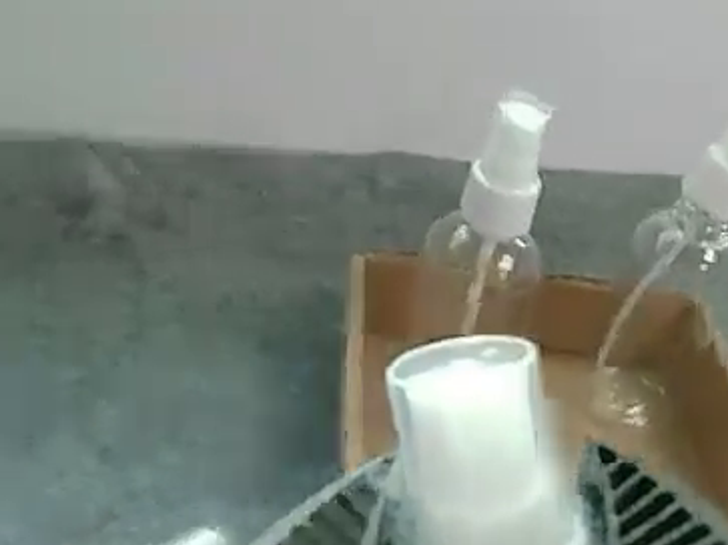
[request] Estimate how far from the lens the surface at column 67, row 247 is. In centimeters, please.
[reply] Approx. 50.8 cm
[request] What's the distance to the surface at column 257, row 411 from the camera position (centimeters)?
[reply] Approx. 43.2 cm
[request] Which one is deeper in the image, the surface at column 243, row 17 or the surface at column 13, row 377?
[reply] The surface at column 243, row 17
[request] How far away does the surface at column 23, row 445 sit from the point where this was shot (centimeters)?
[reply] Approx. 40.3 cm
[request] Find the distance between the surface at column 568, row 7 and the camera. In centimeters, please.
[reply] Approx. 57.8 cm
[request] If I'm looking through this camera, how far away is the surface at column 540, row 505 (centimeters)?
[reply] Approx. 11.8 cm
